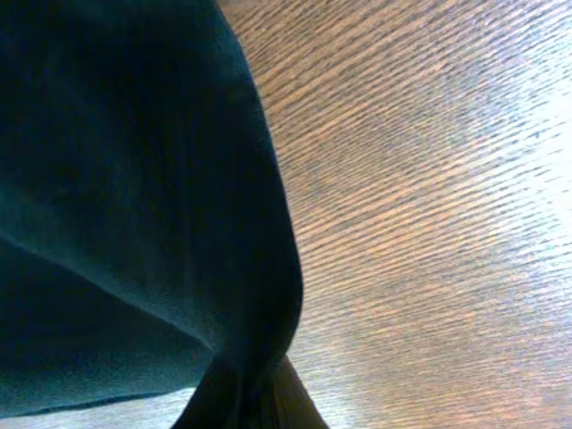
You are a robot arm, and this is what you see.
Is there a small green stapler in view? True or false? false
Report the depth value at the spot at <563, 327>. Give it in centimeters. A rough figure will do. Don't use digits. fifteen centimetres
